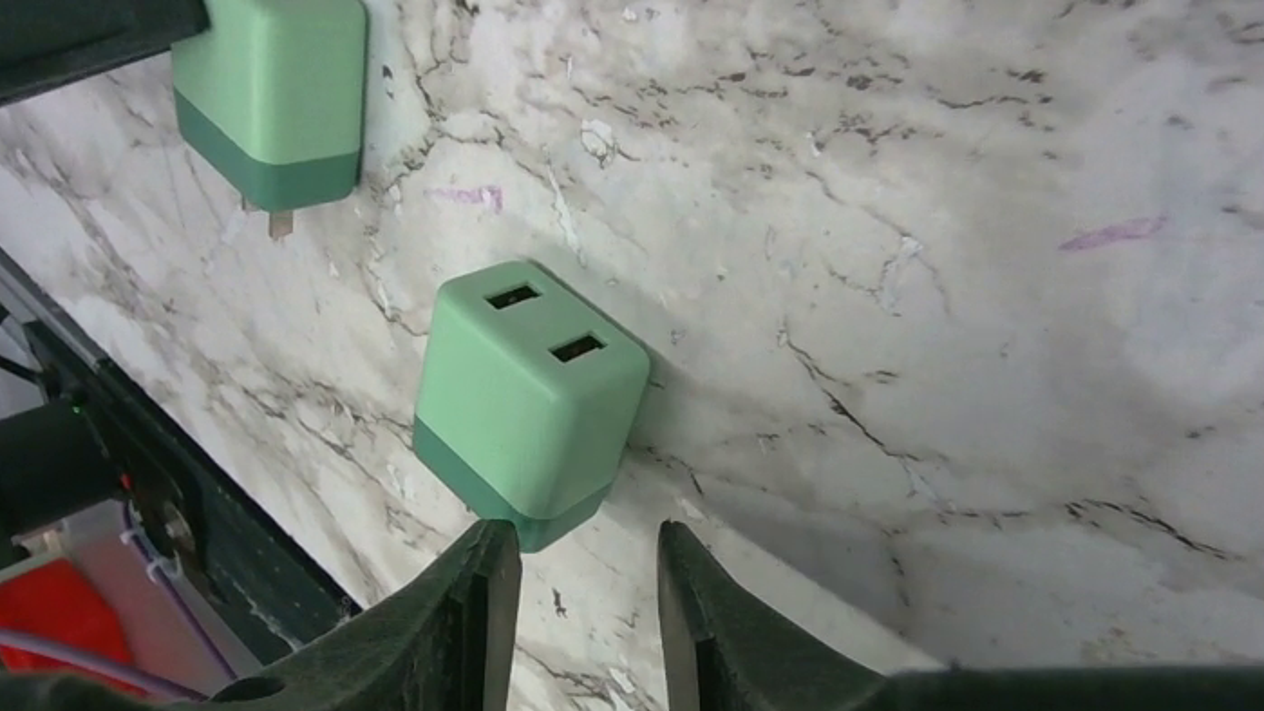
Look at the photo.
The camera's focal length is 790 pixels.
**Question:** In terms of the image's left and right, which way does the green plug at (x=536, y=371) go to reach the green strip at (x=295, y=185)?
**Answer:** Left.

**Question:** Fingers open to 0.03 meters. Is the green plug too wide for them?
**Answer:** Yes.

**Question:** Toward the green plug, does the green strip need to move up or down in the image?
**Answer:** Down.

